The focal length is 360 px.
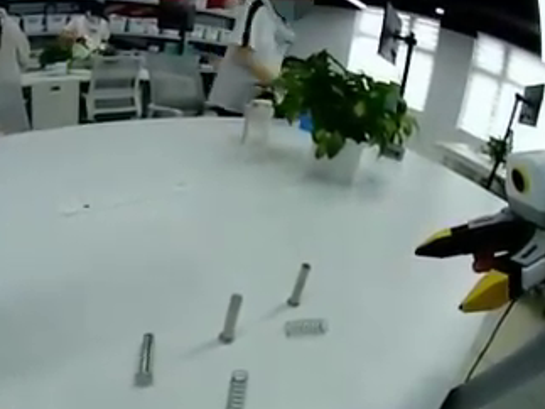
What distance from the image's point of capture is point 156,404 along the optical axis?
260mm

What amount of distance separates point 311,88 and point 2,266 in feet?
2.545

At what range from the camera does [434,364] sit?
1.309ft

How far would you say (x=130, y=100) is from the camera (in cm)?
297.4

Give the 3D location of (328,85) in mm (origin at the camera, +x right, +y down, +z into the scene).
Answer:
(148, -297, 857)

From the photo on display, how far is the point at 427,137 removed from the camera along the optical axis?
17.577 feet

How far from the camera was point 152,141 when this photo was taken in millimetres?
987

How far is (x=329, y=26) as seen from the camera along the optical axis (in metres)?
6.045

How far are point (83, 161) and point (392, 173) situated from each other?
102.5cm

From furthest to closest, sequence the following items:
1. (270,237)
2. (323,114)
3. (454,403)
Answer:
1. (323,114)
2. (270,237)
3. (454,403)

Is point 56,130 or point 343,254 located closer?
point 343,254

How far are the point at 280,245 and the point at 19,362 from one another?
416 mm

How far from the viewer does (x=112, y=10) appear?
15.932ft

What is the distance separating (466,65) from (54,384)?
6218 millimetres

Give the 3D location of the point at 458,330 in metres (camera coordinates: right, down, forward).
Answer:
(0.300, 0.175, 0.480)

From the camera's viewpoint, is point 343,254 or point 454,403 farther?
point 343,254

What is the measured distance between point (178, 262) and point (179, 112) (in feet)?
6.254

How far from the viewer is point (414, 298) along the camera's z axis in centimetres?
53.2

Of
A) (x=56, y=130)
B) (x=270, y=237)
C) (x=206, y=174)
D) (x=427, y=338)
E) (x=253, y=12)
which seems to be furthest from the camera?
(x=253, y=12)

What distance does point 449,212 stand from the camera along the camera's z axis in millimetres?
1051

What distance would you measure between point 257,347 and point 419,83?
19.905ft

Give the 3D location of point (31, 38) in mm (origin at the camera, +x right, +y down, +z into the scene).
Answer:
(-3424, -2772, 4149)

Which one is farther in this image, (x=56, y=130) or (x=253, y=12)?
(x=253, y=12)
